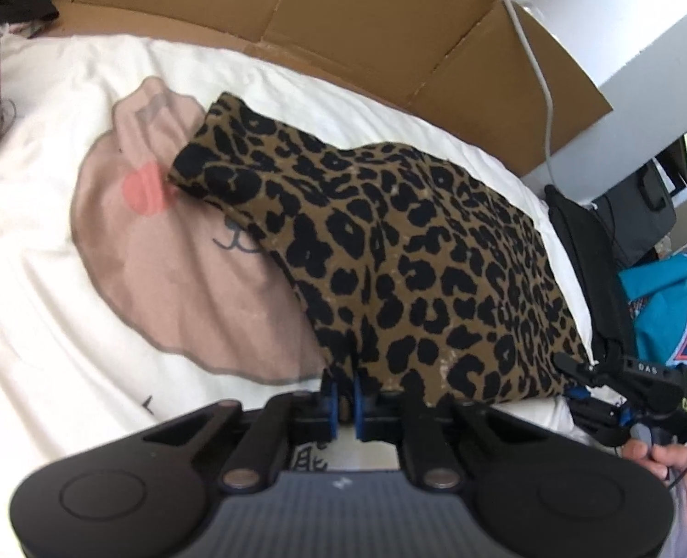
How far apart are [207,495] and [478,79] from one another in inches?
18.28

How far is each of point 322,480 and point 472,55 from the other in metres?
0.440

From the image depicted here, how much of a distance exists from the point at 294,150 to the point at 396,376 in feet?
0.508

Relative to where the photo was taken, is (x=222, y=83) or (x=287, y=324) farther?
(x=222, y=83)

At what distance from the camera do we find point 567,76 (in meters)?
0.304

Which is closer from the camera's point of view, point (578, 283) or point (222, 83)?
point (222, 83)

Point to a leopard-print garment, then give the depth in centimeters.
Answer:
[405,268], 19.1 centimeters

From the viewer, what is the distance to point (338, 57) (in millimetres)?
352

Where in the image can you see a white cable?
(545, 94)

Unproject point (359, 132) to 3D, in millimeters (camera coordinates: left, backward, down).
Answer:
(-15, -291, -134)

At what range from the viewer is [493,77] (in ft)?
1.125

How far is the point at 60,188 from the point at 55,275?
0.169ft

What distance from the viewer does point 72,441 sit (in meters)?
0.092

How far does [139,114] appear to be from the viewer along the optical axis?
17.6cm

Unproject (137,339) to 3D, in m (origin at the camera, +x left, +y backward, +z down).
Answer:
(0.090, -0.127, 0.025)

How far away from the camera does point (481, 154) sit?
0.400 m

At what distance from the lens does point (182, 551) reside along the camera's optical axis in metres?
0.035

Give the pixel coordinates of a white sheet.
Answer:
(33, 268)

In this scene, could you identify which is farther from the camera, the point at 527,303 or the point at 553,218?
the point at 553,218

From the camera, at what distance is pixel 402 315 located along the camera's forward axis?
18.0 centimetres
